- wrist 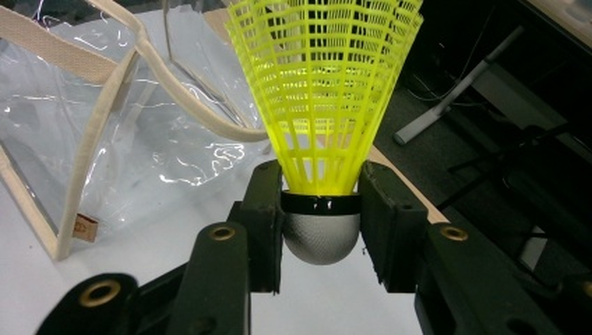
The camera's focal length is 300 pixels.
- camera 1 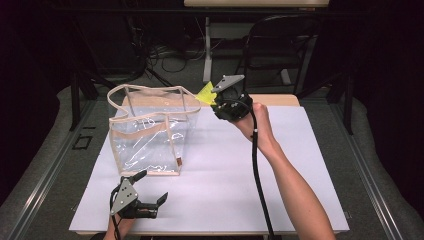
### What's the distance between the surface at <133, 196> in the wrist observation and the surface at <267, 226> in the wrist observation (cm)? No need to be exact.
approximately 30 centimeters

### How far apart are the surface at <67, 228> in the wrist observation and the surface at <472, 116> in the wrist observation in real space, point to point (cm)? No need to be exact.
approximately 194 centimeters

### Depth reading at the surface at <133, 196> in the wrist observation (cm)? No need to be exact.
approximately 32 centimeters

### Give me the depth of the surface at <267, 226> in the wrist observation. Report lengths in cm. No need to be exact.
approximately 7 centimeters

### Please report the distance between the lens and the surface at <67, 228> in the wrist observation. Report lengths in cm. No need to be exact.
approximately 25 centimeters

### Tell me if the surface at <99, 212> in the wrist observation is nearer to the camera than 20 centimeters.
no

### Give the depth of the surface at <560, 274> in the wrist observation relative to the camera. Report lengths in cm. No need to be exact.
approximately 128 centimeters

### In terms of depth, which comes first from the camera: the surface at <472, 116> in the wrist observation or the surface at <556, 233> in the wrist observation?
the surface at <556, 233> in the wrist observation

